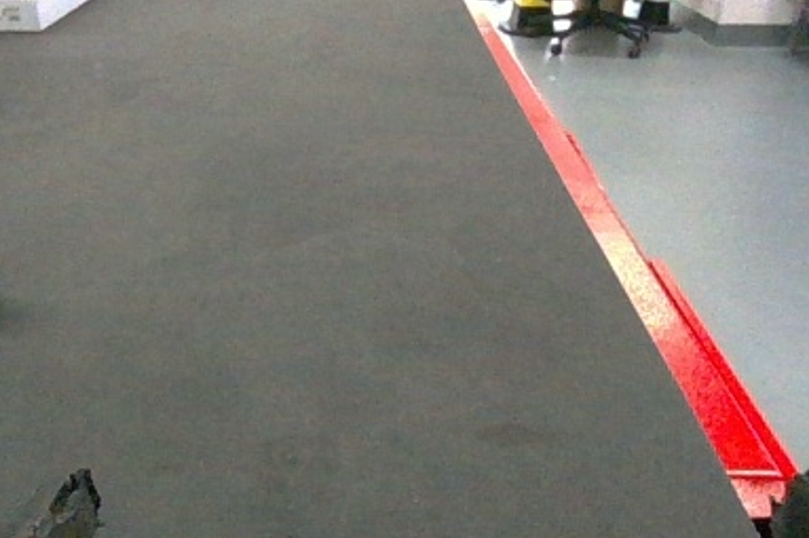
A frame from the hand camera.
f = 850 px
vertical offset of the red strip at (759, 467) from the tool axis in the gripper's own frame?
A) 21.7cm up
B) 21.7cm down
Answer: B)
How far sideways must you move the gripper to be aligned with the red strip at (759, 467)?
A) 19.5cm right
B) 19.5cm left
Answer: A)
